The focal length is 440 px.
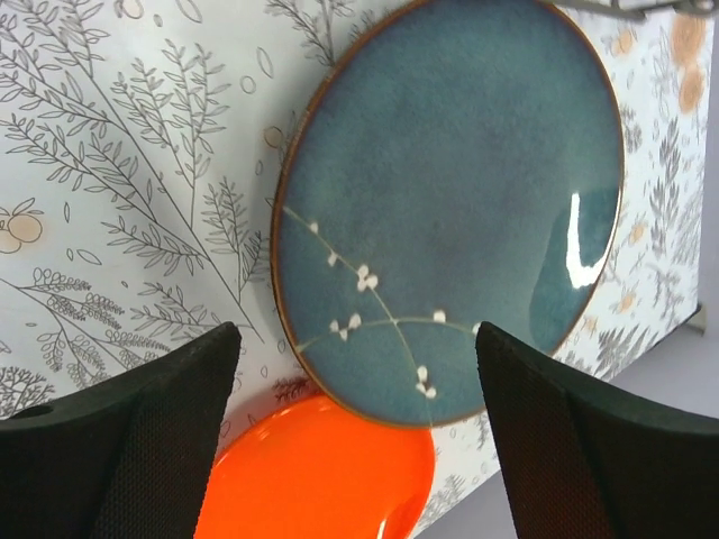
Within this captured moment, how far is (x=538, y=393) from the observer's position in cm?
9.6

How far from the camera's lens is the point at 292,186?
6.56 inches

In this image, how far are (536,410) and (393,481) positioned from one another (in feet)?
0.65

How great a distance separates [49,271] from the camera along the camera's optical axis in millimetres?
162

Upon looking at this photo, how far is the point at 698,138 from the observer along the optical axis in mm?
336

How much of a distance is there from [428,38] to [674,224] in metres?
0.29

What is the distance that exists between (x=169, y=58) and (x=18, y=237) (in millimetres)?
83

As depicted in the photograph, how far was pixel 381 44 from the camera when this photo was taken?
0.17m

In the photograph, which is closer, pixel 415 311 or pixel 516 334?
pixel 415 311

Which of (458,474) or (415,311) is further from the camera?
(458,474)

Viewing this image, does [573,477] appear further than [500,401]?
No

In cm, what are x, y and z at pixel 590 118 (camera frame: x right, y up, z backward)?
(12.4, 8.4, -23.6)

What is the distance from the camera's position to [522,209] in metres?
0.25

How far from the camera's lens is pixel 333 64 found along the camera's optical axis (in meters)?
0.19

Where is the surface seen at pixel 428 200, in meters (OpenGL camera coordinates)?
(0.035, 0.037, -0.223)

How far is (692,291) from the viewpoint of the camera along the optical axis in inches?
15.93

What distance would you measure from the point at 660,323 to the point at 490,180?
270 mm

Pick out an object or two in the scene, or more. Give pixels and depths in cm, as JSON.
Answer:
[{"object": "orange plate", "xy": [326, 472], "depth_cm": 24.6}, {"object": "white sprig", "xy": [394, 321], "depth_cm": 23.0}]
